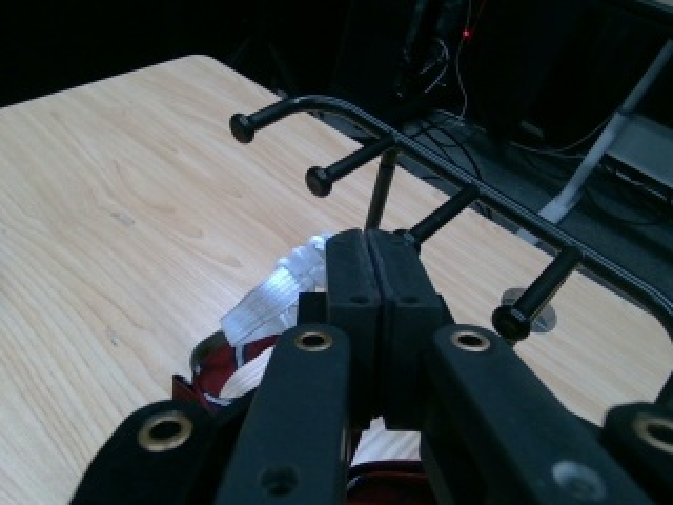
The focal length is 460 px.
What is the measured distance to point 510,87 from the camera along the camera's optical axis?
4.952 ft

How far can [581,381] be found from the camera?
361 mm

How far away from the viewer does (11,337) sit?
0.309 m

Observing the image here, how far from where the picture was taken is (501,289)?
41.7 cm

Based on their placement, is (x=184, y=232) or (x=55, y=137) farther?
(x=55, y=137)

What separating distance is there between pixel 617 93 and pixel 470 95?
1.671 feet

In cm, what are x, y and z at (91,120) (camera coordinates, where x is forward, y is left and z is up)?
(49.6, 27.1, 14.5)

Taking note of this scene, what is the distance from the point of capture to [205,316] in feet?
1.133

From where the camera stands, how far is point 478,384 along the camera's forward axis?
63mm

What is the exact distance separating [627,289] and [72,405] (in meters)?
0.309

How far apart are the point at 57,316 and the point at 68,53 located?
918 millimetres

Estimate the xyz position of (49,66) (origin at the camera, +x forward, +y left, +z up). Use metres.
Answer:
(0.973, 0.626, 0.406)

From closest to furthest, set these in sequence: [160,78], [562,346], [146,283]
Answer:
[146,283], [562,346], [160,78]

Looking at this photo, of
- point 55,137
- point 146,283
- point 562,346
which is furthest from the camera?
point 55,137

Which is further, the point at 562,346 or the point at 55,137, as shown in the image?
the point at 55,137

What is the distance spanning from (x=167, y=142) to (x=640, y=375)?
0.498 metres

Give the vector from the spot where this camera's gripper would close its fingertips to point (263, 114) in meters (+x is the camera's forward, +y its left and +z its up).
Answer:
(0.090, 0.039, 0.070)

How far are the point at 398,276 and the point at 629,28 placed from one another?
1.871 m

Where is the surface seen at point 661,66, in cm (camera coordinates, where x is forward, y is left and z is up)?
(125.2, -88.2, 50.6)

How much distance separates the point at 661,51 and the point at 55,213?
58.79 inches

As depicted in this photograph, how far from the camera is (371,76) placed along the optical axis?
1.545 metres

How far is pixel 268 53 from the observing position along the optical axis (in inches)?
58.14

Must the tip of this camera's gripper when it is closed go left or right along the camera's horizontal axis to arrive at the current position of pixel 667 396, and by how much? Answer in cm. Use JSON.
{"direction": "right", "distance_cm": 8.5}

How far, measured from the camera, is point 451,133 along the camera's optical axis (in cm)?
186.3

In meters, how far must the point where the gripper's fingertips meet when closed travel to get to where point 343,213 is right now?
0.346

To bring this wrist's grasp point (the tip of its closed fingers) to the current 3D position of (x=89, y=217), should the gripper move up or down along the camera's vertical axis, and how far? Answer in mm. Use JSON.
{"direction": "up", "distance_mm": 39}
